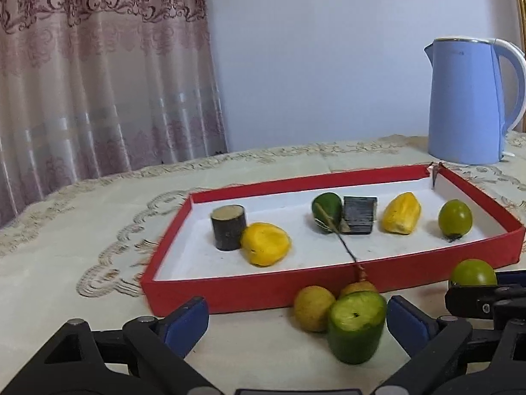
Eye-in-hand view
To bring the cut green fruit @ (356, 331) toward the blue kettle, should the gripper drag it leftward in the image?
Answer: no
Does the dark green fruit @ (326, 209) miss out on being the more distant of it and the cut green fruit @ (356, 331) from the lens?
Answer: no
If the blue kettle were shoved to the right across the picture, would it head toward the edge or the middle?
Answer: the edge
With 12 o'clock as straight ahead, which is closer to the direction of the cut green fruit @ (356, 331) for a viewer at the camera looking where it looks: 9 o'clock or 3 o'clock?
Answer: 3 o'clock
